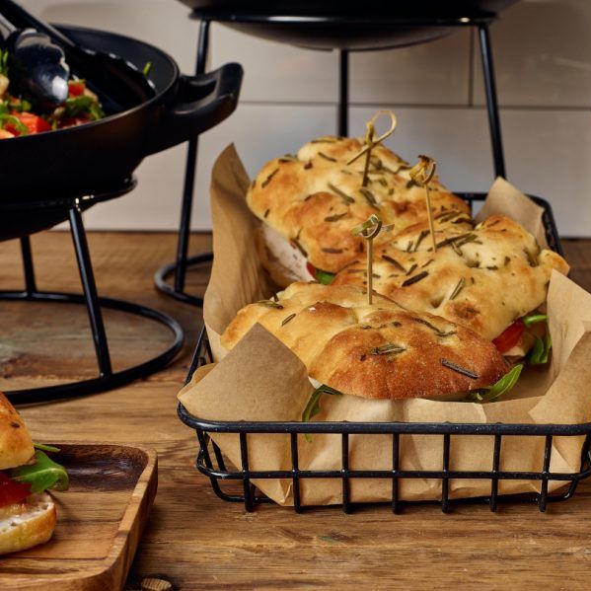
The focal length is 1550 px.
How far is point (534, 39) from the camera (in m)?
1.540
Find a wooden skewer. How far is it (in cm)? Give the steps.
Pixel: (424, 182)
Edge pixels: (421, 154), (434, 252)
Size in the image = √((434 - 421)² + (252 - 154)²) = 99 px
Actual size ≈ 5.9 cm
Depth = focal length × actual size / size in the image = 1550 × 5.9 / 99 = 92.4 cm
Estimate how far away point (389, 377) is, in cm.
80.4
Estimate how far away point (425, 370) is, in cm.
81.5
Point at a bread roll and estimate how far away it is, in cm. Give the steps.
Pixel: (372, 343)
Edge pixels: (240, 312), (504, 373)
Size in the image = √((504 - 240)² + (373 - 312)²) = 271 px
Actual size ≈ 14.7 cm
Depth = focal length × actual size / size in the image = 1550 × 14.7 / 271 = 84.1 cm
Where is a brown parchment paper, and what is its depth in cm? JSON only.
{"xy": [289, 383], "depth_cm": 80.1}
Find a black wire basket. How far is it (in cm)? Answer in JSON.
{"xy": [394, 430], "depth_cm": 78.0}
